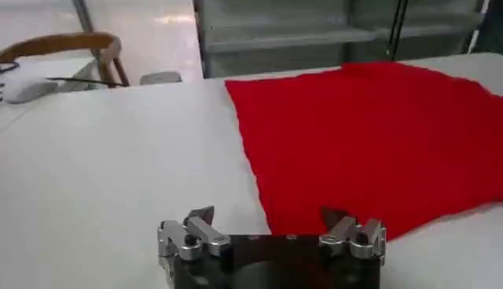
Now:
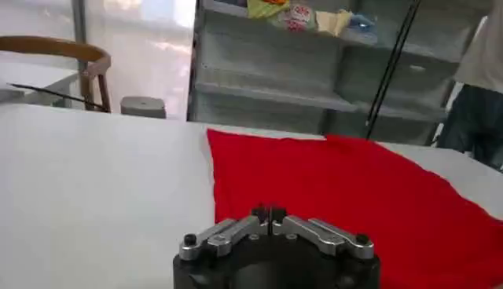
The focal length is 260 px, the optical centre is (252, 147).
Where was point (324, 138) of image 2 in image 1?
[343, 67]
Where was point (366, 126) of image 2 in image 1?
[388, 52]
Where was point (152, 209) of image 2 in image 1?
[192, 153]
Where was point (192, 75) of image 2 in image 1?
[201, 40]
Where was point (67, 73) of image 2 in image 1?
[86, 61]
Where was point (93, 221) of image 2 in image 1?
[146, 169]
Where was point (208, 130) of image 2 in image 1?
[226, 82]
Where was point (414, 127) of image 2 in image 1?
[445, 44]
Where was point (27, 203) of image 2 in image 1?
[90, 166]
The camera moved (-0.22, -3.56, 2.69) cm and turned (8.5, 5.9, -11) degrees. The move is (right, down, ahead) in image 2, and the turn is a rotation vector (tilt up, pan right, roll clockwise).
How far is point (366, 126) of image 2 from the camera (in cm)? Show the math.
Match in image 1: (388, 52)
Lens distortion: small
Without the rotation = (388, 52) rotated by (-8.5, -5.9, 11) degrees = (362, 120)
Shift in y = 120 - 126 = -6 px, too small to triangulate
Depth ~ 141.1 cm
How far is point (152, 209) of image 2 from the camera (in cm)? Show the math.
Match in image 1: (192, 153)
Lens distortion: small
Without the rotation = (192, 153) rotated by (-8.5, -5.9, 11) degrees = (158, 178)
Shift in y = 178 - 209 = -31 px
Pixels from centre = 178 - 147 = 31 px
Depth = (focal length * move down - pixels from centre * move ahead) / shift = (260 * (-3.56) - 31 * 2.69) / (-31) = (-925.6 - 83.39) / (-31) = -1008.99 / (-31) = 32.5 cm
